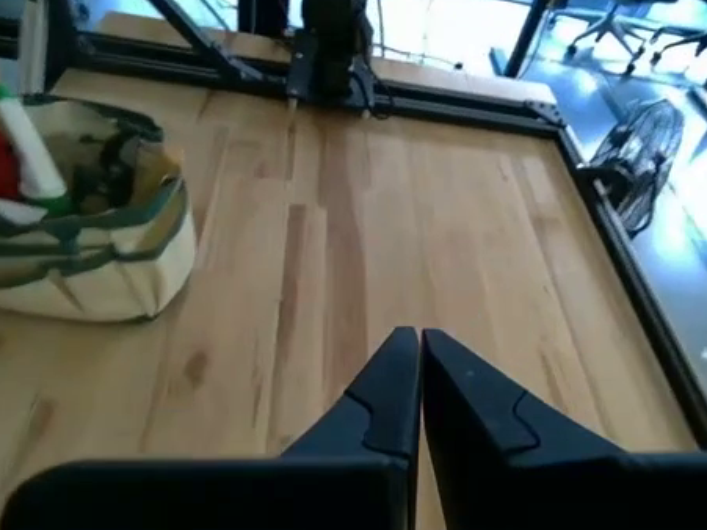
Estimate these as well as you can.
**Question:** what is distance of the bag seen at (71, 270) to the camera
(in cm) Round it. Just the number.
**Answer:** 38

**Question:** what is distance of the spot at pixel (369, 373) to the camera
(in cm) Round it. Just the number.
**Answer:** 8

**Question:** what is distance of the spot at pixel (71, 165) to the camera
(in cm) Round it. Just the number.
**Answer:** 44

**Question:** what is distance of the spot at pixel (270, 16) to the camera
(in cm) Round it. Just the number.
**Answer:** 107

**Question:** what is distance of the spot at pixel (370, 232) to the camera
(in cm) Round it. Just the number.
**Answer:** 59

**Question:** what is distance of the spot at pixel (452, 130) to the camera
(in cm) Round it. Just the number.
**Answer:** 77

